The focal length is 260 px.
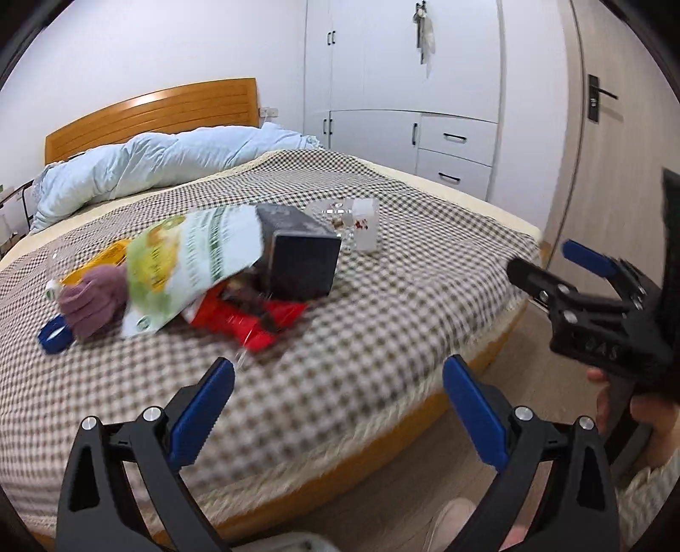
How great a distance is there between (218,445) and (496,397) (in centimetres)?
15.1

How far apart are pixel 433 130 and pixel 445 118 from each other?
0.096 metres

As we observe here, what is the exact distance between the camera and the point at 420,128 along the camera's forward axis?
1.113 m

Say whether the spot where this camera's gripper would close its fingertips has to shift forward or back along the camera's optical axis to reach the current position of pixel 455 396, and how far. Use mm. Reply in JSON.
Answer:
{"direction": "back", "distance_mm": 34}

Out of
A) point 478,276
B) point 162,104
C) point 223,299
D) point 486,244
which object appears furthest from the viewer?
point 162,104

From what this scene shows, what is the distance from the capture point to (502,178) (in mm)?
877

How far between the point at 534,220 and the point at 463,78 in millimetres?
701

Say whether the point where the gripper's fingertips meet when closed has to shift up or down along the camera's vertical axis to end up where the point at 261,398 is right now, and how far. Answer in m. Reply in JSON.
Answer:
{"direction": "down", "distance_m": 0.038}

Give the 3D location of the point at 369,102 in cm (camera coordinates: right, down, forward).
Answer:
(20.0, -113.8, 130.9)

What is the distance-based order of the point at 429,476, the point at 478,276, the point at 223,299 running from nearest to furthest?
the point at 223,299 < the point at 478,276 < the point at 429,476

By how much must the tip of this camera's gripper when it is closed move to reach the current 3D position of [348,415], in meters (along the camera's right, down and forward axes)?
(0.008, 0.055, 0.036)

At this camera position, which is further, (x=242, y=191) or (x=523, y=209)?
(x=523, y=209)

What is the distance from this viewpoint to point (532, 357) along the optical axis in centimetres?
72.2

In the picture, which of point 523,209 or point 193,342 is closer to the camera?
point 193,342

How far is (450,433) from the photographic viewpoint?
0.540 metres

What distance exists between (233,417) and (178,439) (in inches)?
3.46

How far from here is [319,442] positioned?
15.4 centimetres

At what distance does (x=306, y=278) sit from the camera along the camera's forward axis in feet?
0.761

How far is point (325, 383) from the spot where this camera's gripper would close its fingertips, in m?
0.052

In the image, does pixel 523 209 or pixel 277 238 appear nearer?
pixel 277 238

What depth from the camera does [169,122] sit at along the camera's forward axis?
131.7 centimetres

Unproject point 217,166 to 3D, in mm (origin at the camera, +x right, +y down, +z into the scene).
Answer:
(-419, -422, 776)

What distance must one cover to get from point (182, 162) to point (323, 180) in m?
0.528

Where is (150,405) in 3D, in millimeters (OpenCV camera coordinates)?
(-128, 81, 131)

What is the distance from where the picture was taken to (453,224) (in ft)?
1.401

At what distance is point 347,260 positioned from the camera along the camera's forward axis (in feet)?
1.030

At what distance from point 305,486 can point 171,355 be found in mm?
149
